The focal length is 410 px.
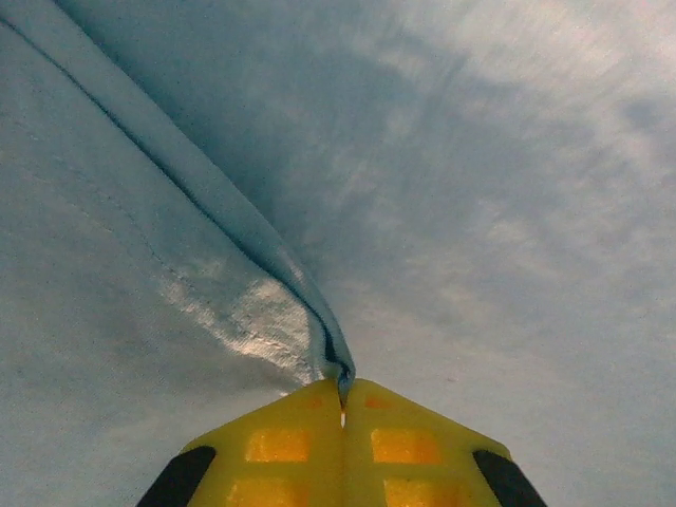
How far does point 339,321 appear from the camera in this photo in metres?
0.118

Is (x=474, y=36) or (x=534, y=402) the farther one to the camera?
(x=534, y=402)

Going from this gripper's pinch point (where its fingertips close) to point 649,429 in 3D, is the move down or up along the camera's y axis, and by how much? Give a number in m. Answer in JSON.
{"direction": "down", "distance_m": 0.038}

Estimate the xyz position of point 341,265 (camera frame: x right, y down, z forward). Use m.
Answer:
(0.001, 0.003, 0.111)

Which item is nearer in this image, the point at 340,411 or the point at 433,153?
the point at 340,411

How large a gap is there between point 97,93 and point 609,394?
7.38 inches

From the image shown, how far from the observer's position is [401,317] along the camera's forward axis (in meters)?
0.121

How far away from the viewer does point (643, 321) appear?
140mm

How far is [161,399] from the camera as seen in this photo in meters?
0.119

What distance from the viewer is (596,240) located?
0.400ft

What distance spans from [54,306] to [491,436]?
147 mm

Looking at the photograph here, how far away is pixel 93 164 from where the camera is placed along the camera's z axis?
0.089m

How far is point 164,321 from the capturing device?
0.355 feet

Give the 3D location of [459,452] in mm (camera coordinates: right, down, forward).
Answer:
(19, 31, 62)

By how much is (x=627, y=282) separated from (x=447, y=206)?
0.072 metres

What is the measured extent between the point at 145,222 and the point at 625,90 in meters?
0.124

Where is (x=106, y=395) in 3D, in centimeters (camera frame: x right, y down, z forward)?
(-6.6, 4.0, 11.5)

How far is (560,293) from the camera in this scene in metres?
0.128

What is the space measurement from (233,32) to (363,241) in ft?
0.187

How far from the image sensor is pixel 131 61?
0.274ft

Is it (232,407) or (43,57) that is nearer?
(43,57)

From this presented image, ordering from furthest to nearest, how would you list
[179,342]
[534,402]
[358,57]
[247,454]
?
[534,402]
[179,342]
[358,57]
[247,454]

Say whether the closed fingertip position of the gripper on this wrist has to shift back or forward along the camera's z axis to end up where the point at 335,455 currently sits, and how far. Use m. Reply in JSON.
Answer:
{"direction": "back", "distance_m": 0.031}

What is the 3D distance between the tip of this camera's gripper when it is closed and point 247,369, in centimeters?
3.7

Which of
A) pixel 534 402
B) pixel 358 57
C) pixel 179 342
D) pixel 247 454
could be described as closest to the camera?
pixel 247 454

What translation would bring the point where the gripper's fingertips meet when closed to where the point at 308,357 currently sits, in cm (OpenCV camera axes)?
(-0.9, -0.5, 2.1)

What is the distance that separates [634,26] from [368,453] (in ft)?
0.372
